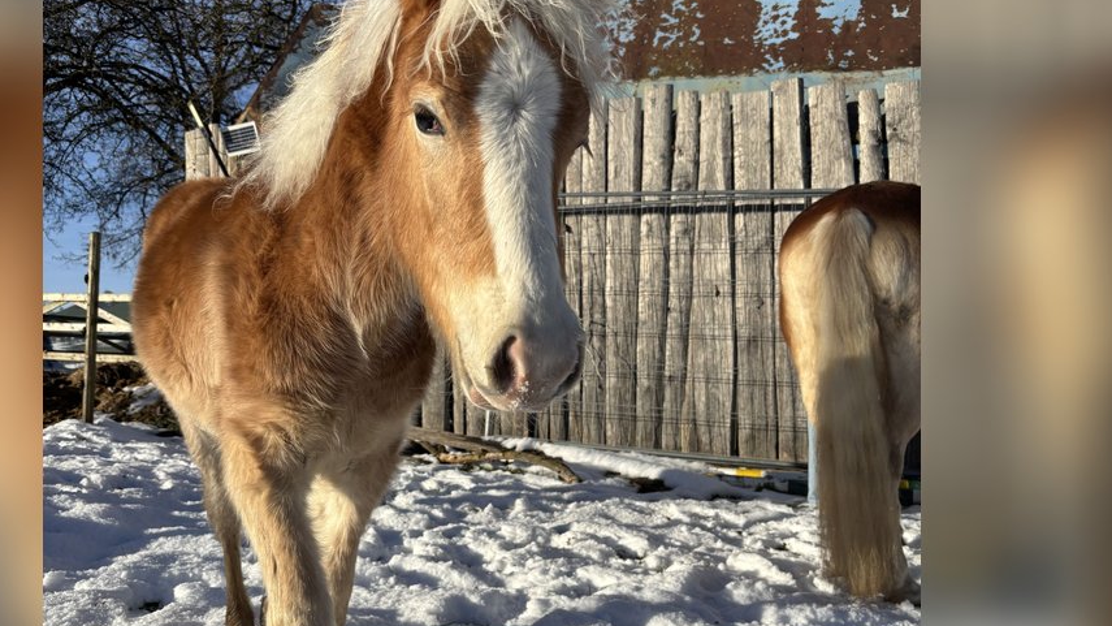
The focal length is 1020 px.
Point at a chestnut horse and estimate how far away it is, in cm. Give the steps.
Pixel: (857, 368)
Edge pixels: (851, 188), (864, 594)
Apparent size = sqrt((864 - 851)^2 + (594 - 188)^2) = 406 px
Actual size ≈ 135.0 cm
Distance from the camera = focal length * actual size / apparent size = 1020 * 135.0 / 406 = 339.2 cm
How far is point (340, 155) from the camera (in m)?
2.200
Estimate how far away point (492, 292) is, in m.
1.821
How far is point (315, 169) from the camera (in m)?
2.243
